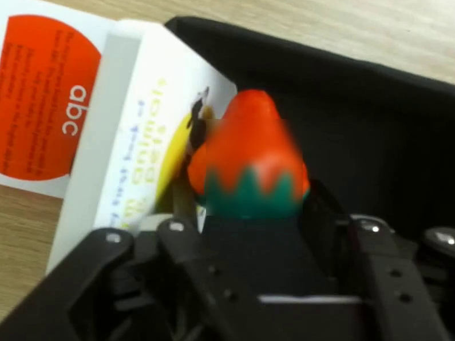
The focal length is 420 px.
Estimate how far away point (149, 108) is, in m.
0.13
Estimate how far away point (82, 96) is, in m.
0.20
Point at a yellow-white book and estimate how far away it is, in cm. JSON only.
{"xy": [125, 137], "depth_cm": 12.0}
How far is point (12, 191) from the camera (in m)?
0.22
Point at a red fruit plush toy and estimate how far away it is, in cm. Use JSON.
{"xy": [257, 148], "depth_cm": 14.3}
